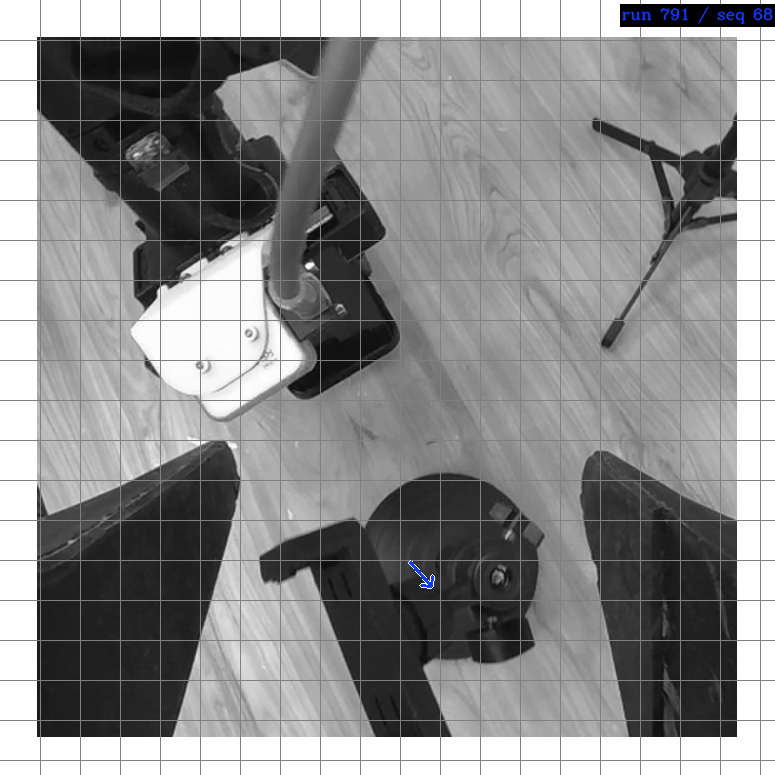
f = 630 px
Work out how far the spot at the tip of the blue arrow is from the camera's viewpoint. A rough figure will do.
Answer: Approximately 8 inches.
